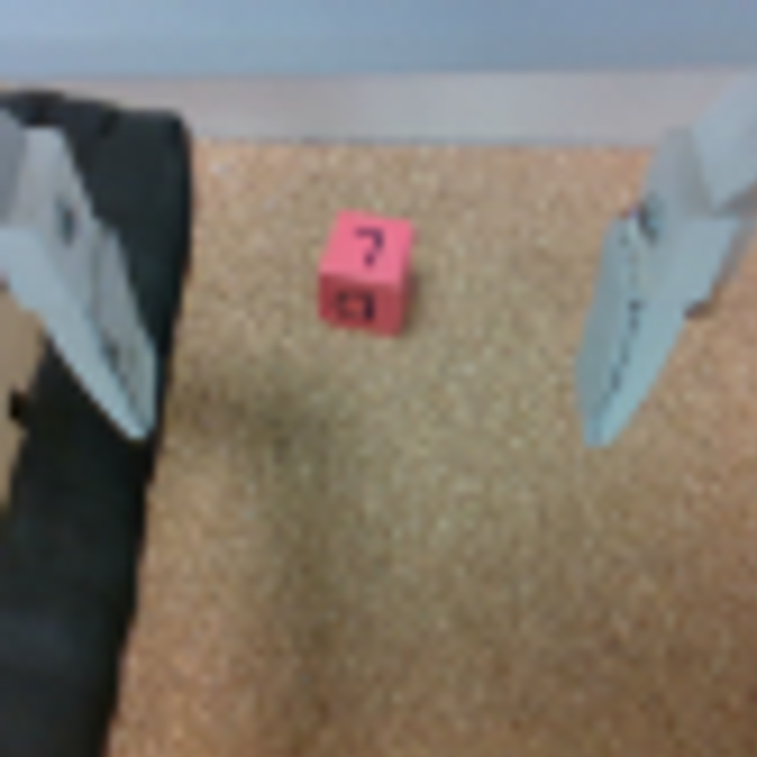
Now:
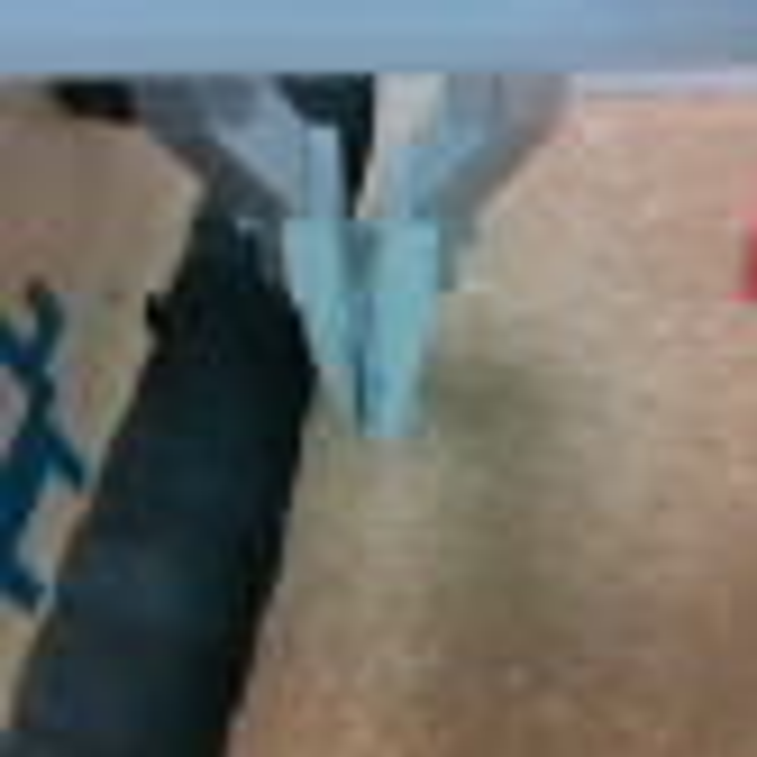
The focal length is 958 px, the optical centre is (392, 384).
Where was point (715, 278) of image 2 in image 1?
[307, 305]
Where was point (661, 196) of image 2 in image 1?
[269, 230]
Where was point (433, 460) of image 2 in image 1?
hidden
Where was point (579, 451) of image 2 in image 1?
[184, 455]
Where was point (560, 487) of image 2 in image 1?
[166, 487]
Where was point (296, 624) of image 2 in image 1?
out of view
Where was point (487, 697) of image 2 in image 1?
hidden
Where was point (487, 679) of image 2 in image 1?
hidden
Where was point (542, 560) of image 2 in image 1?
hidden
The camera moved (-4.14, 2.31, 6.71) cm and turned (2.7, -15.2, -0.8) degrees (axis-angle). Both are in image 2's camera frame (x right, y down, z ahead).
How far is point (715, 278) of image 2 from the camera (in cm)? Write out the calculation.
Match in image 1: (307, 305)
Lens distortion: small
With the camera's turn undone = (307, 305) rotated by (-2.7, 15.2, 0.8) degrees = (564, 351)
Parallax in x = 564 - 715 = -151 px
Pixels from centre = 564 - 392 = 172 px
Depth = (focal length * move right - pixels from centre * move ahead) / parallax = (958 * (-4.14) - 172 * 6.71) / (-151) = (-3966.12 - 1154.12) / (-151) = -5120.24 / (-151) = 33.9 cm
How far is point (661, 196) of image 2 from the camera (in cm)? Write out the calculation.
Match in image 1: (269, 230)
Lens distortion: small
With the camera's turn undone = (269, 230) rotated by (-2.7, 15.2, 0.8) degrees = (527, 276)
Parallax in x = 527 - 661 = -134 px
Pixels from centre = 527 - 392 = 135 px
Depth = (focal length * move right - pixels from centre * move ahead) / parallax = (958 * (-4.14) - 135 * 6.71) / (-134) = (-3966.12 - 905.85) / (-134) = -4871.97 / (-134) = 36.4 cm
